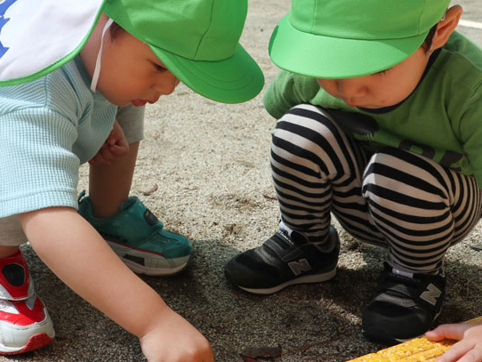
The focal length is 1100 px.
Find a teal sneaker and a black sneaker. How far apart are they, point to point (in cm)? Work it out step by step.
Teal sneaker: pixel (140, 238), depth ≈ 119.9 cm
Black sneaker: pixel (282, 265), depth ≈ 115.3 cm
Gap across the image ≈ 15.5 cm
Depth gap = 119.9 − 115.3 = 4.6 cm
Total distance = √(gap across the image² + depth gap²) = √(15.5² + 4.6²) = 16.2 cm
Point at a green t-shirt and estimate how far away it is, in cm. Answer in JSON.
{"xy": [437, 115], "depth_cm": 103.6}
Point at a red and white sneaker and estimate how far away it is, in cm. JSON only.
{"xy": [0, 303], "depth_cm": 104.3}
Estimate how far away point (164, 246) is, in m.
1.178
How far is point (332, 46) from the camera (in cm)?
93.6
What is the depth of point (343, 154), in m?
1.108
